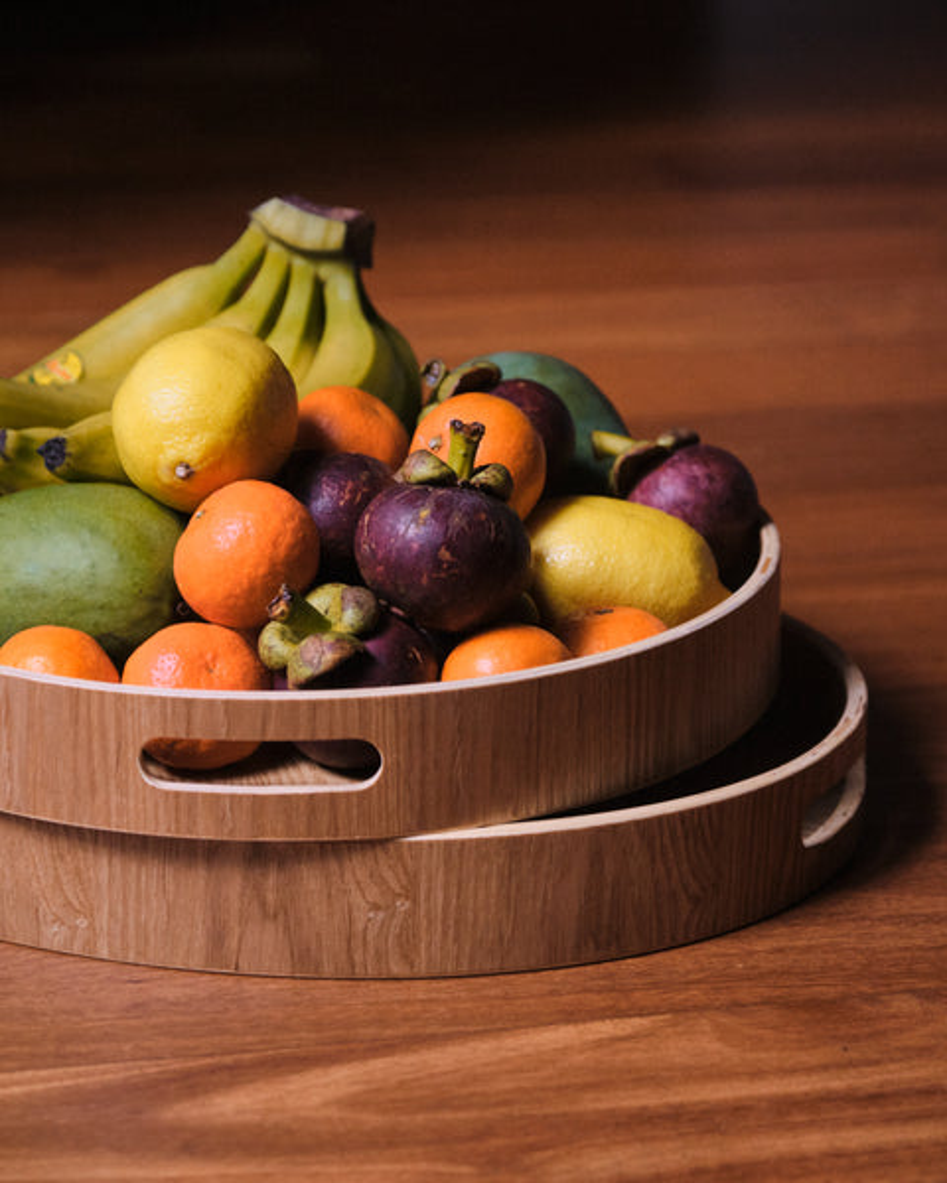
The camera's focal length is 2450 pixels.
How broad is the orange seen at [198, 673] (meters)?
0.053 metres
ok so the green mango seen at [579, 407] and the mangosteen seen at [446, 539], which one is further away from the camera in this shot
the green mango
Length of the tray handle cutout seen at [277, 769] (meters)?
0.087 metres
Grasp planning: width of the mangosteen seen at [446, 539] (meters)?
0.062 metres
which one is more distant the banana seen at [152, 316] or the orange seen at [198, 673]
the banana
